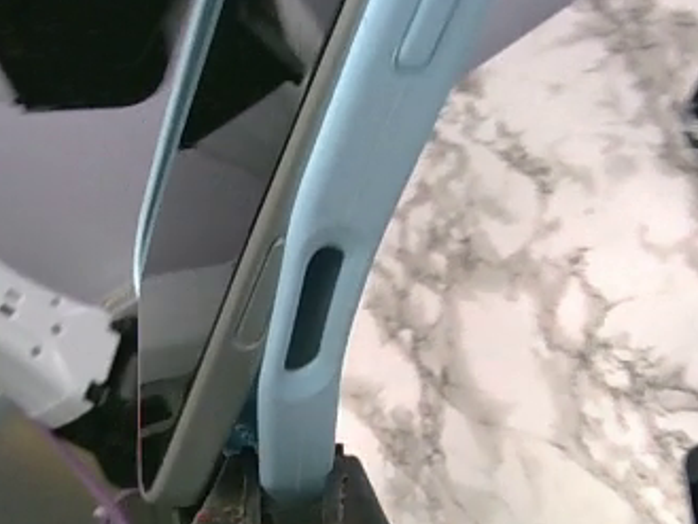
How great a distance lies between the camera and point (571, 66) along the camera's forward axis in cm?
67.2

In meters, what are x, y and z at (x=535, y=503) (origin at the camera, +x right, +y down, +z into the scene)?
(0.104, 0.135, 0.453)

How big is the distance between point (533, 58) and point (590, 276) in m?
0.242

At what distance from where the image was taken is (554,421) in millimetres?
480

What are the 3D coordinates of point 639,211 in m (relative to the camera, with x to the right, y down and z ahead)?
(0.188, -0.032, 0.547)

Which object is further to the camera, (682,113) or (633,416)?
(682,113)

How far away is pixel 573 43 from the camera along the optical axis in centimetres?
68.7

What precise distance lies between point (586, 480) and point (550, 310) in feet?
0.403

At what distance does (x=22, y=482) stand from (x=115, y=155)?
29.7 cm

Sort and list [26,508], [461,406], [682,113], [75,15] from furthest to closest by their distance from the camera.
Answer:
[26,508] → [682,113] → [461,406] → [75,15]

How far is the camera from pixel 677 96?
1.946 feet

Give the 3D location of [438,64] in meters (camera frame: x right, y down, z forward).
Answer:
(0.009, -0.021, 0.092)

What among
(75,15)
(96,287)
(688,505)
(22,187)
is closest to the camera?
(75,15)

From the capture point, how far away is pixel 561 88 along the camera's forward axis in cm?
66.2

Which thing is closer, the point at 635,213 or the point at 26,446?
the point at 635,213

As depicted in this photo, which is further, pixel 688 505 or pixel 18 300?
pixel 18 300

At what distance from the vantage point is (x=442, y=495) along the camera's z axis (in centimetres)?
48.8

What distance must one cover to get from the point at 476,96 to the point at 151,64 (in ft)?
1.565

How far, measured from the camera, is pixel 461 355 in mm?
547

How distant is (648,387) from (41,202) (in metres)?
0.537

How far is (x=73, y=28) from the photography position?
0.262m

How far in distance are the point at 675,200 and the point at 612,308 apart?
0.086 meters

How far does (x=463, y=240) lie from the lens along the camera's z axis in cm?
61.3
